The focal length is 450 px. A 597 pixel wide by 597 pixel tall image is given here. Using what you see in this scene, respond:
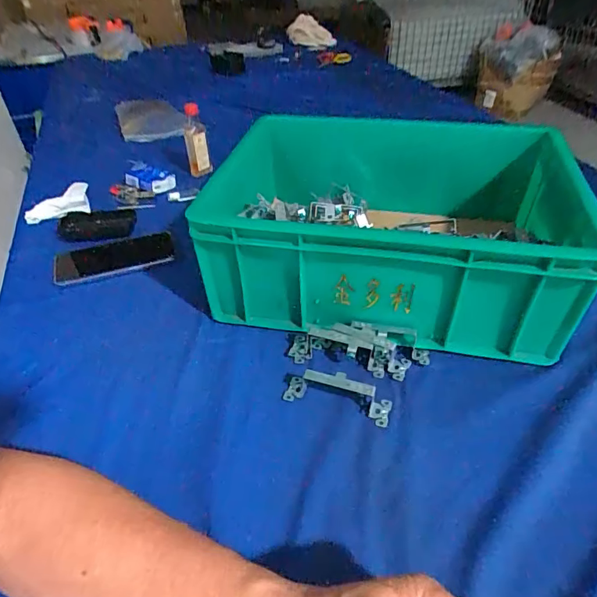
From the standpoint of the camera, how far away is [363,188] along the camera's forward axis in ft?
2.399

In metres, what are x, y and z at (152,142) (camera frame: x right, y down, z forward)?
(-0.286, -0.305, 0.892)

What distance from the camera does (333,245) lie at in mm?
428

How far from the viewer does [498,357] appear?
476 millimetres

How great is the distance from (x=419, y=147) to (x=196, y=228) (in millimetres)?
359

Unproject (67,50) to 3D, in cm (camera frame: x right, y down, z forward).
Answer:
(-68.6, -73.7, 136.8)

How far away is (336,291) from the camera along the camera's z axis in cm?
47.3

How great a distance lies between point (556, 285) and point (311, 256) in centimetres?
22.6

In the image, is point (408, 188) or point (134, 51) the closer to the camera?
point (408, 188)

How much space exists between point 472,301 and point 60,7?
7.757 feet

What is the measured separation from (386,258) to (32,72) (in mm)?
1389

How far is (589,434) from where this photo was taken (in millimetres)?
400

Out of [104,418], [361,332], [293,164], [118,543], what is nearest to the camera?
[118,543]

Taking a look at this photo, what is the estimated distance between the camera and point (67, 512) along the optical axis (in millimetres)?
294

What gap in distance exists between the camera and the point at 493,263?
40.6 centimetres

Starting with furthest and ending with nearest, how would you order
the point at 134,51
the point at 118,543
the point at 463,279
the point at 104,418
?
1. the point at 134,51
2. the point at 104,418
3. the point at 463,279
4. the point at 118,543

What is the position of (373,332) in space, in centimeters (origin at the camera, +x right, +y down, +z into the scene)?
(8.0, 3.7, 47.3)

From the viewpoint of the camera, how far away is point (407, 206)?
75.2 centimetres

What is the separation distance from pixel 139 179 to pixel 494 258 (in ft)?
1.902

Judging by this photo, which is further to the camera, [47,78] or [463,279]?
[47,78]

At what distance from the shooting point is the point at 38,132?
1.258m

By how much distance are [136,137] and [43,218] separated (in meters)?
0.316

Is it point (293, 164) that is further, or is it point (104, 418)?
point (293, 164)
